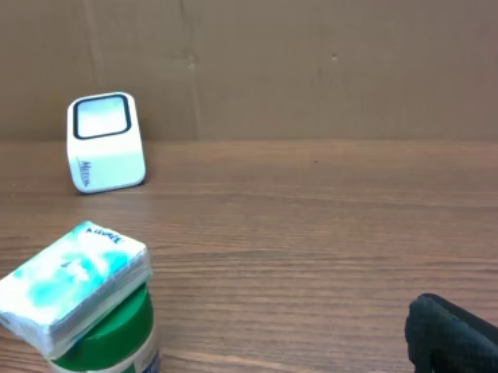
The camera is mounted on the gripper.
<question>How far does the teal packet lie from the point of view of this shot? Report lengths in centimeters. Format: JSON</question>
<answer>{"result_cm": 22.5}</answer>
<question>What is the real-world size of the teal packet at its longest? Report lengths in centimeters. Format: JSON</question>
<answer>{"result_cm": 7.4}</answer>
